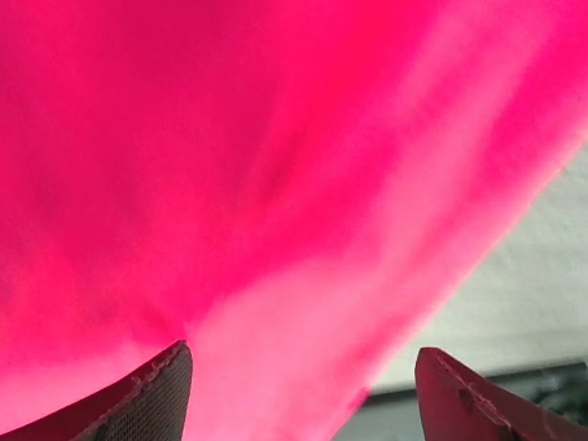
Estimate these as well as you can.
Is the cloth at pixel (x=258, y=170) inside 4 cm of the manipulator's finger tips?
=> nope
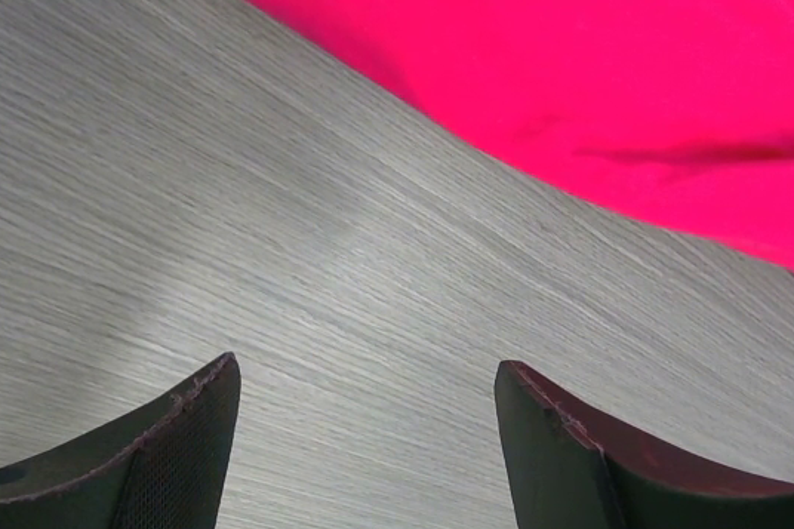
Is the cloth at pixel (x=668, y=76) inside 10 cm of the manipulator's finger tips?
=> nope
